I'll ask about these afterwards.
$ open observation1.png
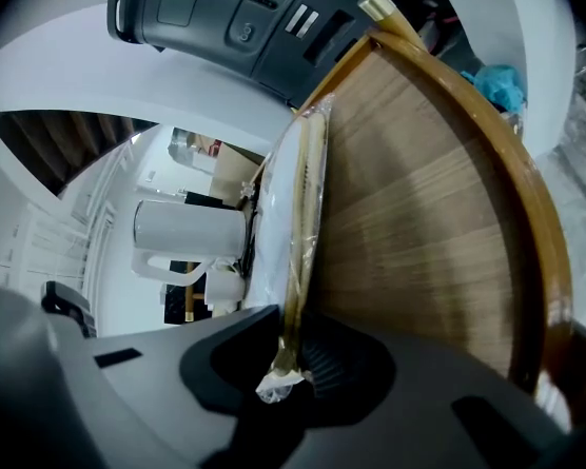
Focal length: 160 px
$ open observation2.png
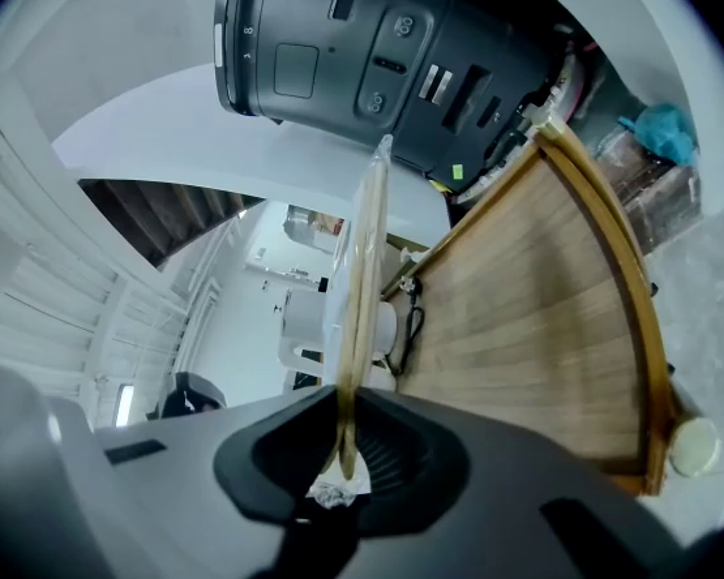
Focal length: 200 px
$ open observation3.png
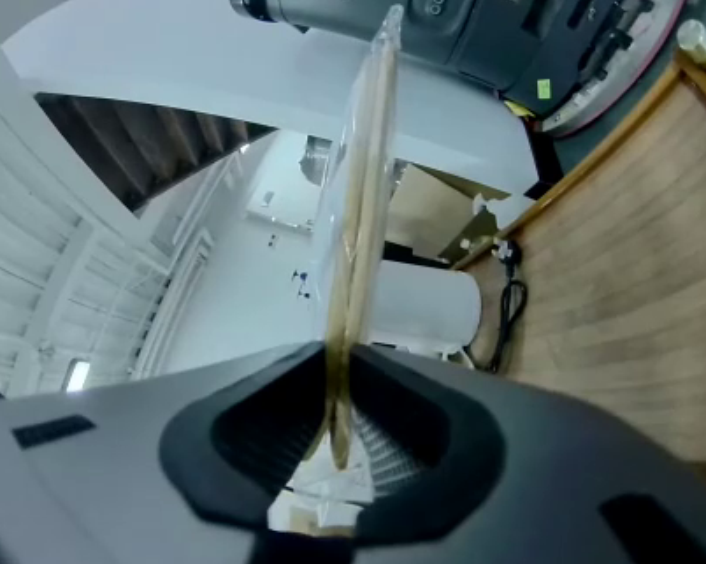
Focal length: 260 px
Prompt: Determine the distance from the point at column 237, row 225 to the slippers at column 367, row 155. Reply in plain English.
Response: Roughly 370.2cm.

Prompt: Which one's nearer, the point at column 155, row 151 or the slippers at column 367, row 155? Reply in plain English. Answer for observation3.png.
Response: I'd say the slippers at column 367, row 155.

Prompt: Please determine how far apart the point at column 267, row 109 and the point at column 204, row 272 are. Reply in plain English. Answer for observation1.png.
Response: I get 75.6cm.

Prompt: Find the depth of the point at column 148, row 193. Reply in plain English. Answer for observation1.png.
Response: Estimated at 239.4cm.

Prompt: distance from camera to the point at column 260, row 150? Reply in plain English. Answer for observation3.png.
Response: Maybe 349.8cm.

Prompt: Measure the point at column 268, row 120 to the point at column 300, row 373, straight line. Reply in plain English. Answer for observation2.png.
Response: Approximately 116.3cm.

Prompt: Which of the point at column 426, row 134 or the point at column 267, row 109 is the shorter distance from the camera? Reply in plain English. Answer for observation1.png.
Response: the point at column 426, row 134

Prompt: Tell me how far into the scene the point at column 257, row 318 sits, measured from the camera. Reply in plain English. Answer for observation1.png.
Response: It's about 8.8cm away.

